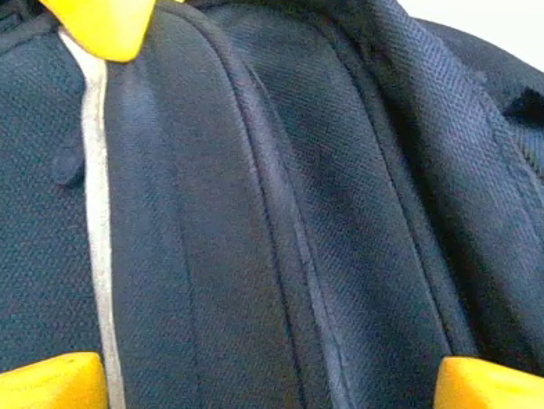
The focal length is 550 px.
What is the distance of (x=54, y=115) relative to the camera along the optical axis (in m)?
0.17

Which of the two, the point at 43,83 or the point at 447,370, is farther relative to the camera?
the point at 43,83

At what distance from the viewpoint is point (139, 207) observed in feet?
0.44

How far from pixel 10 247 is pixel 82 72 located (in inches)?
2.38

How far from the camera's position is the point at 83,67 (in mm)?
160

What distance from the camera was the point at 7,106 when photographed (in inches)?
7.09

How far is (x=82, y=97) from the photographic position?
0.16 meters

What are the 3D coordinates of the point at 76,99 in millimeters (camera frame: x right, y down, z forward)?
(-60, -33, 167)

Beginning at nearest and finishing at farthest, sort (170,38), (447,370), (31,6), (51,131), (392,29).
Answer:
(447,370)
(392,29)
(170,38)
(51,131)
(31,6)

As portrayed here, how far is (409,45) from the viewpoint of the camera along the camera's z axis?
0.380 feet

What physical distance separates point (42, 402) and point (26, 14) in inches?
7.17

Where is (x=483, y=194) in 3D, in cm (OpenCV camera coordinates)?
(4.0, -0.2, 10.5)

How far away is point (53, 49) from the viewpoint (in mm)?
172

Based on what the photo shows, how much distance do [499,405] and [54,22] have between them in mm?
167

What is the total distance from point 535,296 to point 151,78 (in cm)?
10.2

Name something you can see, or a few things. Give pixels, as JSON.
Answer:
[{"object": "bag", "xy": [278, 265]}]

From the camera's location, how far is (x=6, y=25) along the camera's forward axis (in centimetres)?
21.9

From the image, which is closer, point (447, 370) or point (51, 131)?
point (447, 370)
